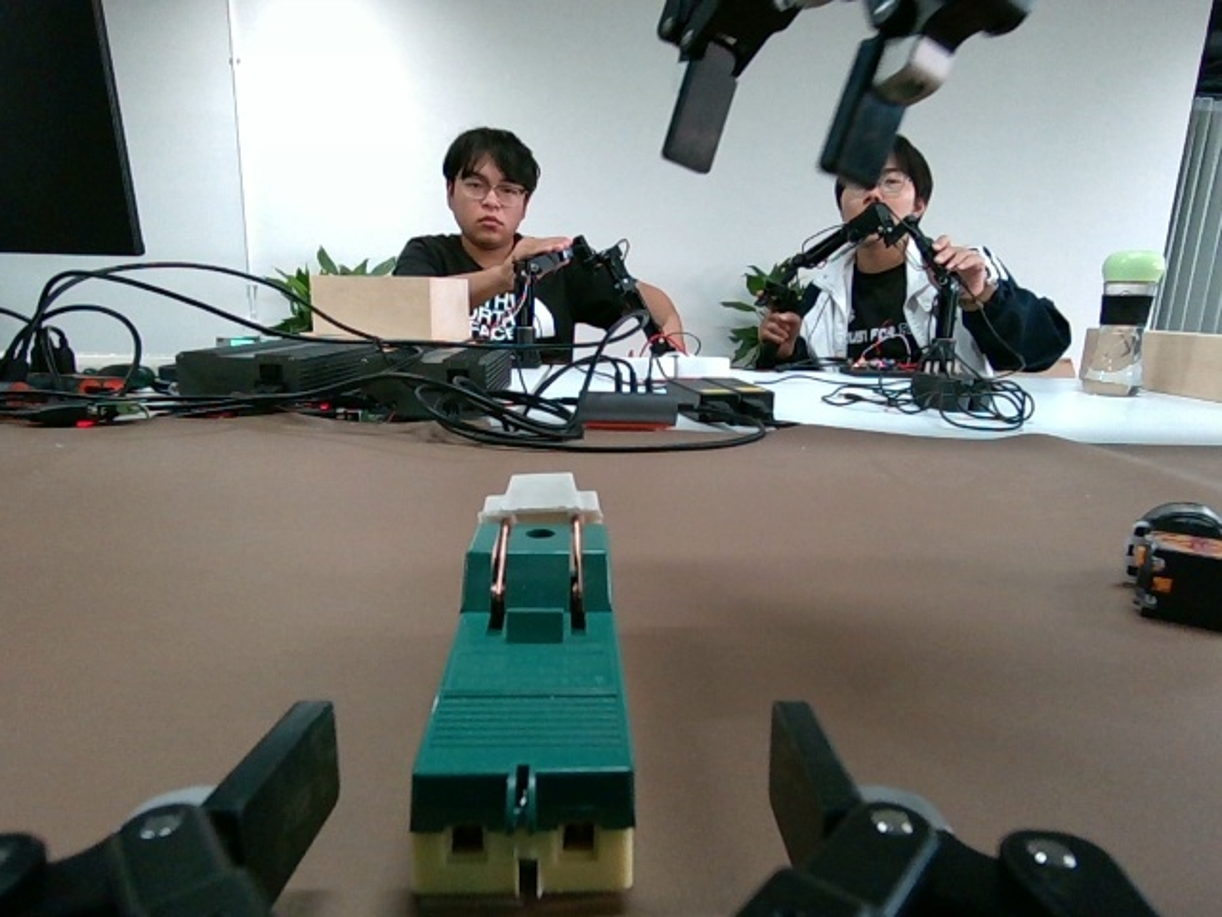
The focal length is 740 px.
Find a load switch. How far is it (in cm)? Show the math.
Pixel: (531, 717)
Opposite edges: (440, 685), (625, 685)
Size in pixels = 625 − 440 = 185 px
Real size ≈ 4.2 cm
Distance from the camera = focal length × real size ÷ size in pixels = 740 × 4.2 ÷ 185 = 16.8 cm
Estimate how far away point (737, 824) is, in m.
0.171
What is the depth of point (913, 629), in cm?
27.7
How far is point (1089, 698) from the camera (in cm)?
23.0
